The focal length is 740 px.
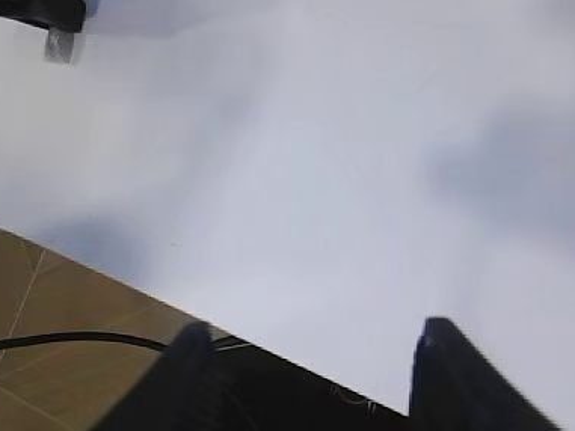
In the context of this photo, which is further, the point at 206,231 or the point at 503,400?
the point at 206,231

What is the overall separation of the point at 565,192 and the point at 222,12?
235 millimetres

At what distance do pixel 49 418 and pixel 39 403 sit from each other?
3.4 centimetres

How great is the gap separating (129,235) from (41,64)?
0.141 meters

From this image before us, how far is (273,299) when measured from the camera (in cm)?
43.1

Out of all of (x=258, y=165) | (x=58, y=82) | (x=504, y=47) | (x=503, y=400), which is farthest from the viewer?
(x=58, y=82)

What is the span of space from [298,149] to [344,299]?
0.303ft

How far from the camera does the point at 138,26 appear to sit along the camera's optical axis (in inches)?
19.20

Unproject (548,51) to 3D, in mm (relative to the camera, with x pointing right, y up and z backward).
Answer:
(141, 88, -393)

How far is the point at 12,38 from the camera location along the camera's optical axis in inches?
20.58

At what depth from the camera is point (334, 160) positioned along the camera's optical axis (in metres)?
0.429

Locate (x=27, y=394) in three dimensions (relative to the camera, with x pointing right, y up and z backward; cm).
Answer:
(-48.5, -33.4, -143.3)

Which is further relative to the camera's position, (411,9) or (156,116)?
(156,116)

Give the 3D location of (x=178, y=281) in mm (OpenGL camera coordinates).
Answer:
(-66, -40, -454)

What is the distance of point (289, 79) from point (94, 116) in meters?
0.137

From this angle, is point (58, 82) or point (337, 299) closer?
point (337, 299)

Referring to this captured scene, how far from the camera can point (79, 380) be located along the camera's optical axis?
139.7 centimetres

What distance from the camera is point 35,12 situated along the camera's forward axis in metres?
0.457

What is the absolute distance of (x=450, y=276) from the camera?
15.64 inches

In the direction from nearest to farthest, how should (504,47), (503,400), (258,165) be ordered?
(503,400)
(504,47)
(258,165)

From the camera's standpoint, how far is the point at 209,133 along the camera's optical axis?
1.508 ft

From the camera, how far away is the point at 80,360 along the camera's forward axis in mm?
1399

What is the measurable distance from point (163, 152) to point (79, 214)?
0.230 ft
